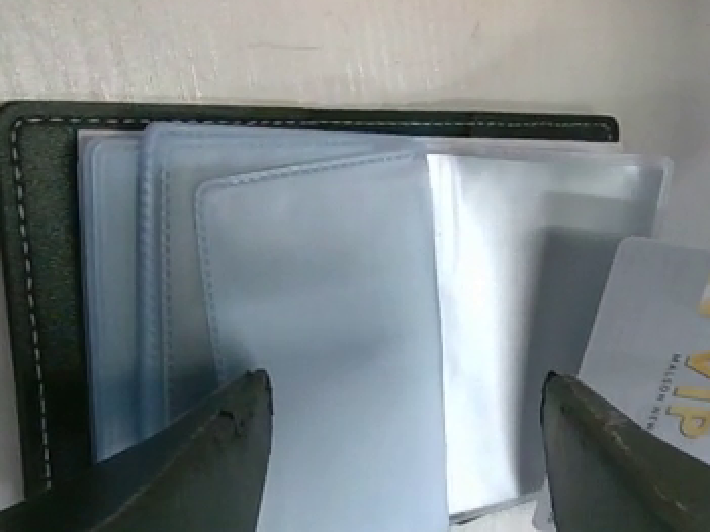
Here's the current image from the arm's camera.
Question: Depth of point (611, 106) minus depth of point (282, 298)?
Options: 34.7 centimetres | 11.5 centimetres | 20.0 centimetres | 6.6 centimetres
Answer: 6.6 centimetres

Question: How far back from the lens is point (541, 308)?
Options: 20.1 centimetres | 12.4 centimetres
Answer: 20.1 centimetres

Question: Compute the norm of the vector from point (541, 308) to point (282, 298).
Options: 72.8 centimetres | 7.8 centimetres | 34.5 centimetres | 16.4 centimetres
Answer: 7.8 centimetres

Question: What is the distance between the camera and point (41, 306)?
Options: 18.8 centimetres | 13.3 centimetres | 26.5 centimetres
Answer: 13.3 centimetres

Question: Point (41, 306) is how far from point (611, 106)?
Options: 3.0 centimetres | 16.0 centimetres | 5.2 centimetres | 9.2 centimetres
Answer: 16.0 centimetres

